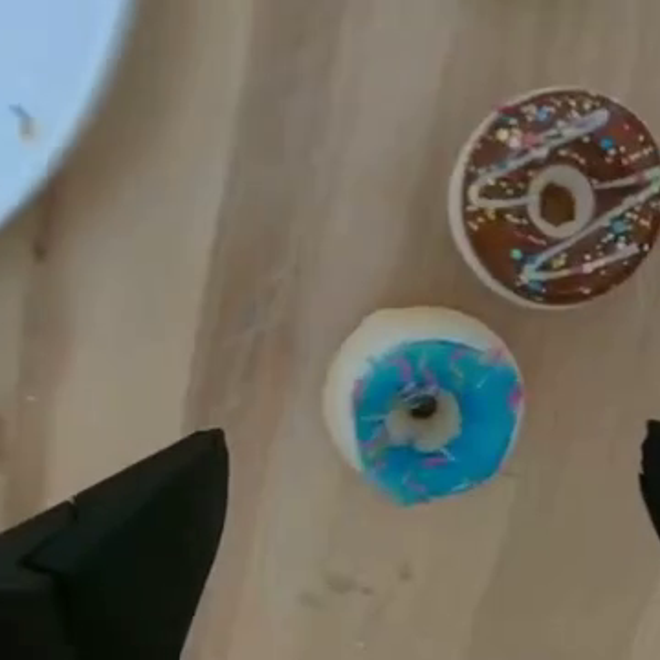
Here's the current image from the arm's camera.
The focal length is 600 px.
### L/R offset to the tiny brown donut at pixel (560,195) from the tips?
Roughly 3.0cm to the right.

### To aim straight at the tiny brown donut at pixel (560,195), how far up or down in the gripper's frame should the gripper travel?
4.0cm up.

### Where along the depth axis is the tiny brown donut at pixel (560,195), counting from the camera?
Estimated at 13.0cm.

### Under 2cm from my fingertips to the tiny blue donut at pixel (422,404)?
Nope.

